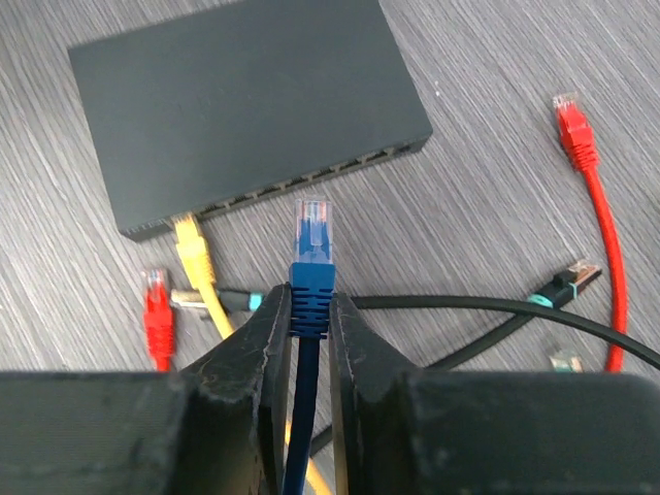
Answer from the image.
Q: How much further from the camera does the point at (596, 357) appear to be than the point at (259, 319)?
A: 12.2 centimetres
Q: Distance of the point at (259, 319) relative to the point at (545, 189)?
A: 20.0 centimetres
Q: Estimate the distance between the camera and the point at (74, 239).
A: 22.4 centimetres
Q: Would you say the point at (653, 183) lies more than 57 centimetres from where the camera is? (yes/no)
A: no
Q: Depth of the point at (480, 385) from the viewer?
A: 3.4 centimetres
